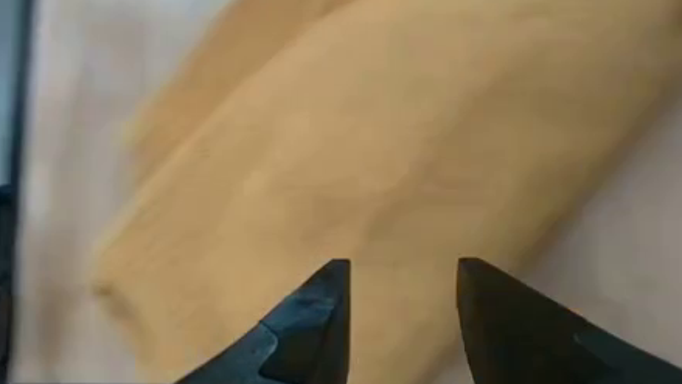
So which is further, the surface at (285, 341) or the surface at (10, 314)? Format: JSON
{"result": "surface at (10, 314)"}
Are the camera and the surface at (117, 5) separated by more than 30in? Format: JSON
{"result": false}
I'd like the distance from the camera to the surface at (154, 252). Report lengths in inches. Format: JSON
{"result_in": 8.2}
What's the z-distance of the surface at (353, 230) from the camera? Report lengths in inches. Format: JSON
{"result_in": 7.2}
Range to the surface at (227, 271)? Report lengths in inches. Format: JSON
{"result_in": 7.8}
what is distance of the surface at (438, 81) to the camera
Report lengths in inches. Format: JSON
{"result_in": 7.2}
